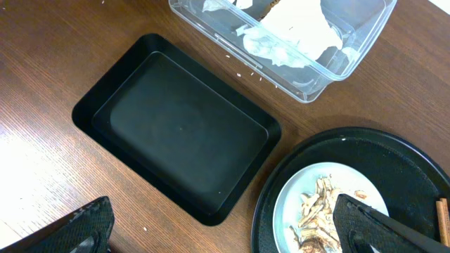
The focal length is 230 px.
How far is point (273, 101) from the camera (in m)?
0.401
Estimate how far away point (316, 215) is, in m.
0.355
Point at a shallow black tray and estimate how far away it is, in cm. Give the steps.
Position in the image: (193, 136)
Opposite edges: (108, 71), (250, 180)
Size in pixels = √((250 − 108)² + (180 − 71)²) = 179 px
True size ≈ 27.8 cm
Distance = focal length × true size / size in pixels = 230 × 27.8 / 179 = 35.7 cm
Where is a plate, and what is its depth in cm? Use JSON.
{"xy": [347, 179], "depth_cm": 37.2}
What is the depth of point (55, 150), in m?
0.352
